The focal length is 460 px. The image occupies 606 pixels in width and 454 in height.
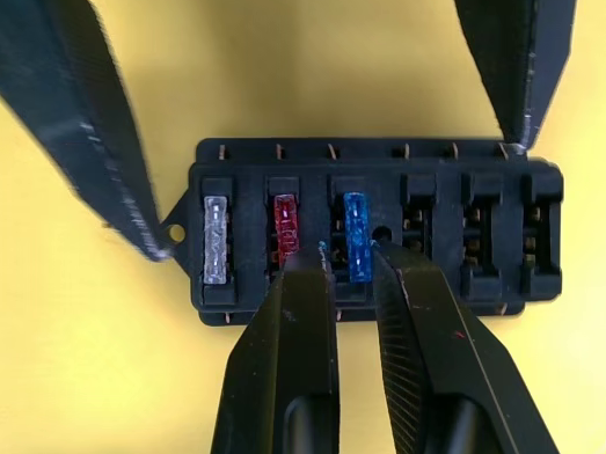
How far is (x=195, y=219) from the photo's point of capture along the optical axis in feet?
0.363

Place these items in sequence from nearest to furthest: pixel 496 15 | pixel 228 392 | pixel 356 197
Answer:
pixel 228 392
pixel 496 15
pixel 356 197

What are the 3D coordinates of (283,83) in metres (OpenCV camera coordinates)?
(-0.005, -0.041, 0.130)

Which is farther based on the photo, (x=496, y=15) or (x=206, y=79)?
(x=206, y=79)

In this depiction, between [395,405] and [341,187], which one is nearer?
[395,405]

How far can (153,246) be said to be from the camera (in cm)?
8.5

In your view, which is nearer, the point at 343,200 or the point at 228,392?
the point at 228,392

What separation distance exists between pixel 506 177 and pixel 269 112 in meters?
0.066

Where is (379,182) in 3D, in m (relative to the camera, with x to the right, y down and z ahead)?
(0.019, -0.011, 0.114)

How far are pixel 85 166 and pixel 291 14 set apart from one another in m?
0.080

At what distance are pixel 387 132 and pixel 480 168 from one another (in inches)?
1.21

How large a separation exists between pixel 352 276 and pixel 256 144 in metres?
0.044

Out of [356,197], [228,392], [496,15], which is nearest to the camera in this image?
[228,392]

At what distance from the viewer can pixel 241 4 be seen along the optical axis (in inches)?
4.98

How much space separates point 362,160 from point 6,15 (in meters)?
0.077

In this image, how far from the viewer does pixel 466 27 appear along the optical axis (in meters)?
0.097

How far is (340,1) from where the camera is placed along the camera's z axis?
0.422 ft

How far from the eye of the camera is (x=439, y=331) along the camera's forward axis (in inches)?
2.59

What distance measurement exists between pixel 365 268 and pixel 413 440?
47 millimetres

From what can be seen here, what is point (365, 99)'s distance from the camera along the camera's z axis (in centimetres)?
13.2

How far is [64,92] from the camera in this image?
7.0cm

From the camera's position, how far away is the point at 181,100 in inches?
5.04

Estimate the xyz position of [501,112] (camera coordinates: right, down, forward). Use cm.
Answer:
(4.0, -2.3, 9.1)
